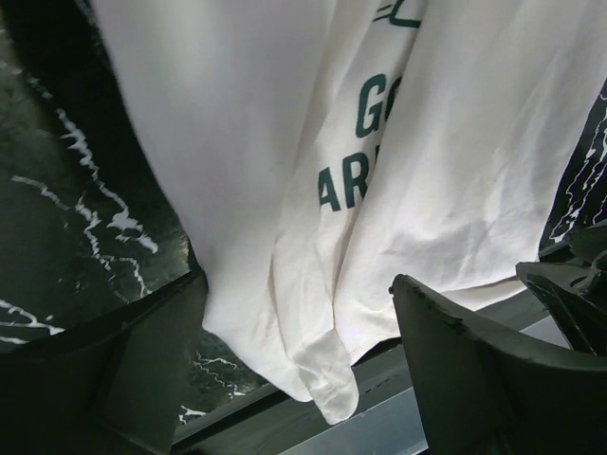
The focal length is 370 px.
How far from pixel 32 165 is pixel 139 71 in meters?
0.056

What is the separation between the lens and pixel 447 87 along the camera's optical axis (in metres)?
0.137

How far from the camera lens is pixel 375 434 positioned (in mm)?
507

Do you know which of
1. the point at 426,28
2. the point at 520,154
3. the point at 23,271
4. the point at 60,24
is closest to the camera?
the point at 60,24

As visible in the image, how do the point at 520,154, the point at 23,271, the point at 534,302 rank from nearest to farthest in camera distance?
the point at 23,271
the point at 520,154
the point at 534,302

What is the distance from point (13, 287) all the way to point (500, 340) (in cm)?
17.7

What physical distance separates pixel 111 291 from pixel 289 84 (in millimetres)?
129

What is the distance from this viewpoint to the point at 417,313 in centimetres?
12.2

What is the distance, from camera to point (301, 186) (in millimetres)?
152

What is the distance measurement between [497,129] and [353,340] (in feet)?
0.550

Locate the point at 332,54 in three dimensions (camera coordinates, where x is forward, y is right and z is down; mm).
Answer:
(113, 8, -54)

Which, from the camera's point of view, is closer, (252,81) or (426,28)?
(252,81)

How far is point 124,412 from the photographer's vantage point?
3.45 inches

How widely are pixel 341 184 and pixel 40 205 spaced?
0.403 feet

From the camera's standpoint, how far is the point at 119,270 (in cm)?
16.4

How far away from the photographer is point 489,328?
8.9cm

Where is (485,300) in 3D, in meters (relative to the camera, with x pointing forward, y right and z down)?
(0.272, 0.133, 0.052)

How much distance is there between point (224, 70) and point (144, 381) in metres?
0.085

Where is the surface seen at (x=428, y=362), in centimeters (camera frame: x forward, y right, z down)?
(11.4, 3.8, 4.1)

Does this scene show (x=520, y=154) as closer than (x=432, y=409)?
No

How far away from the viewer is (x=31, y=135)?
116 millimetres

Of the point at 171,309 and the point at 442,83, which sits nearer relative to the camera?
the point at 171,309

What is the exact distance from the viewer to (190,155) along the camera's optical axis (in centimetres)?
11.5
